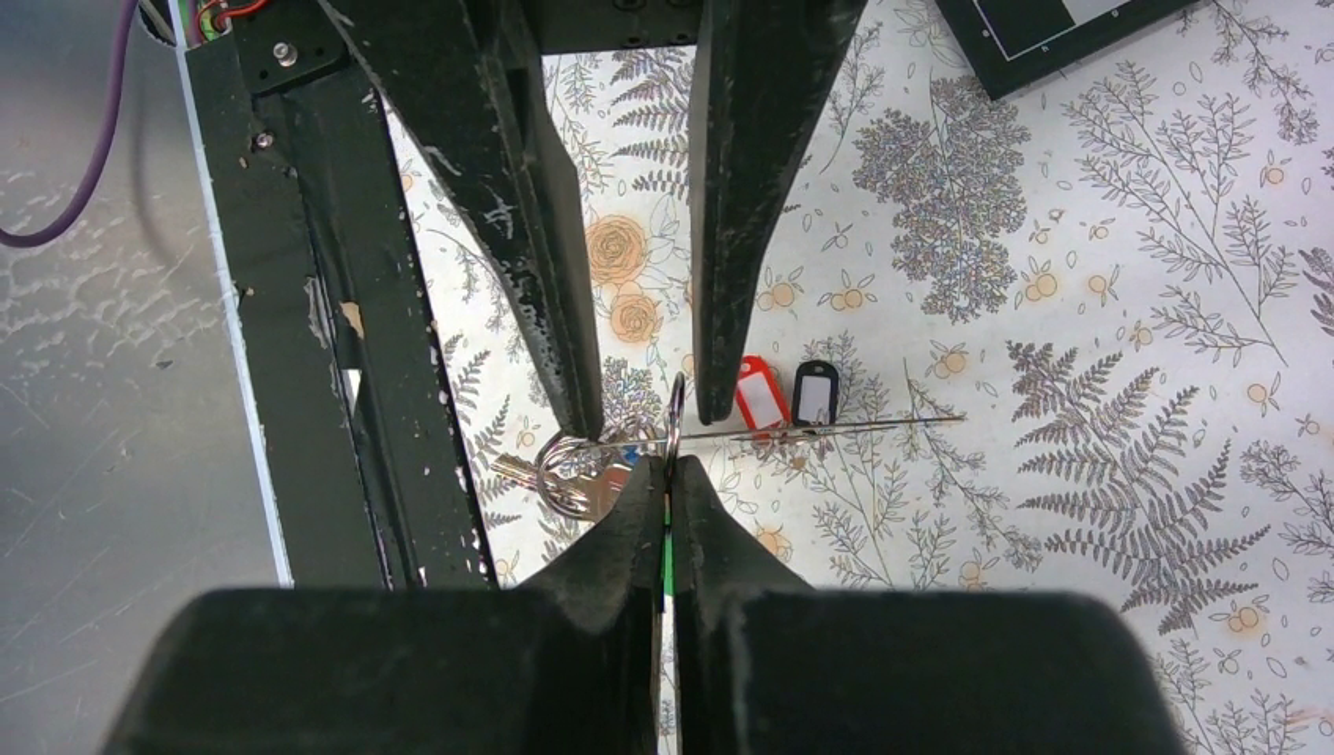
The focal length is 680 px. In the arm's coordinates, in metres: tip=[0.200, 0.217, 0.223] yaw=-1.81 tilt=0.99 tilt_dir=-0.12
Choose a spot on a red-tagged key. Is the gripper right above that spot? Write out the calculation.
Red-tagged key: pixel (762, 401)
Where the gripper would land: (744, 460)
Offset right in the image ~ 0.010 m
Offset up in the image ~ 0.031 m
Image right, in the arm's axes = (cos(yaw), sin(yaw)) = (cos(-1.81), sin(-1.81)) = (-0.237, -0.972)
Image up, in the arm's axes = (-sin(yaw), cos(yaw)) = (0.972, -0.237)
Move = offset right * image right + offset up * image up = 0.010 * (-0.237, -0.972) + 0.031 * (0.972, -0.237) = (0.028, -0.017) m
Goal = tip + move = (0.200, 0.217) + (0.028, -0.017) = (0.228, 0.200) m
Distance to move = sqrt(0.028**2 + (-0.017)**2) = 0.033 m
Lined up (within 0.02 m)? 0.033 >= 0.02, so no
